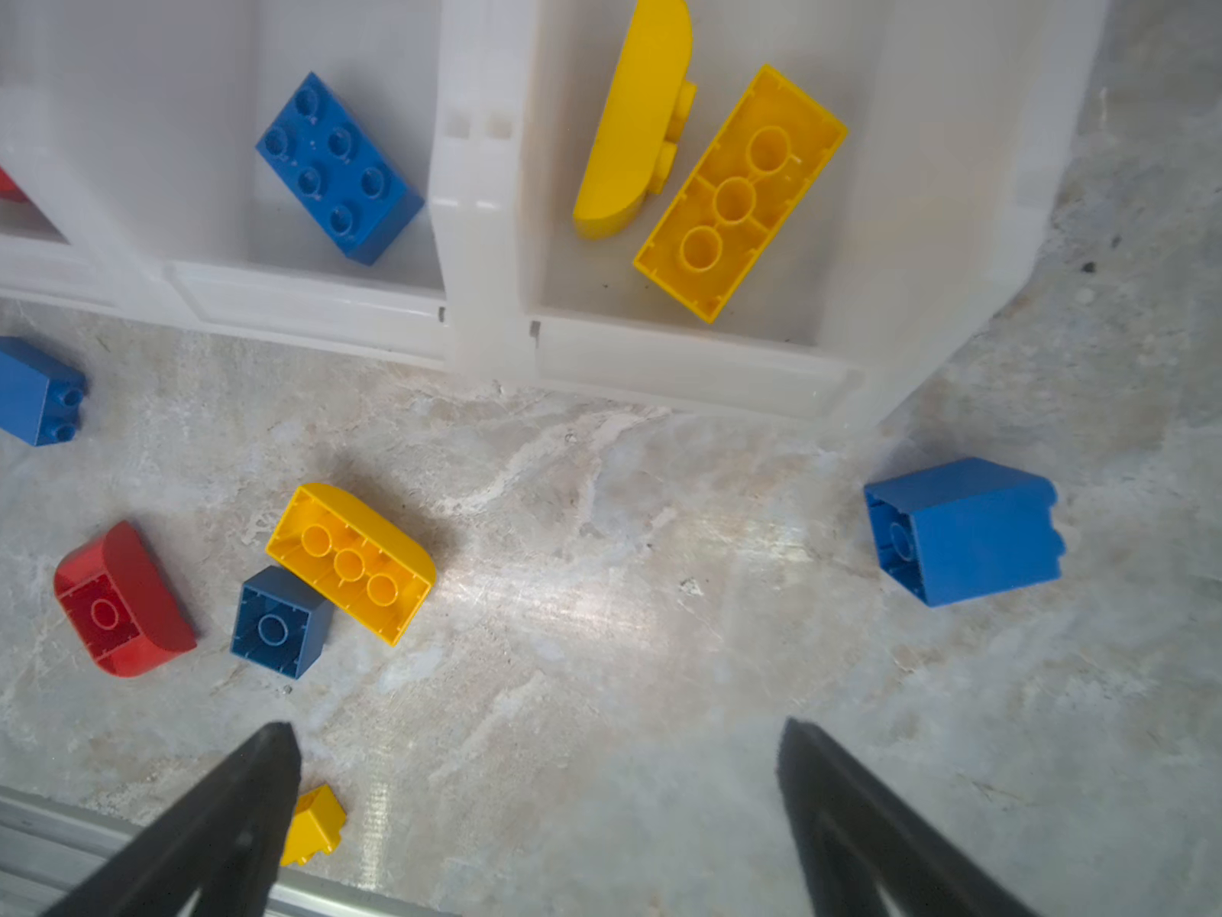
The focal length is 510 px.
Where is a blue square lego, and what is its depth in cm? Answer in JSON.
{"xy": [24, 393], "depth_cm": 21.7}
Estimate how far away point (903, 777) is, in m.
0.212
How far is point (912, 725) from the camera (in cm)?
20.8
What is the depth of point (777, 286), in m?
0.184
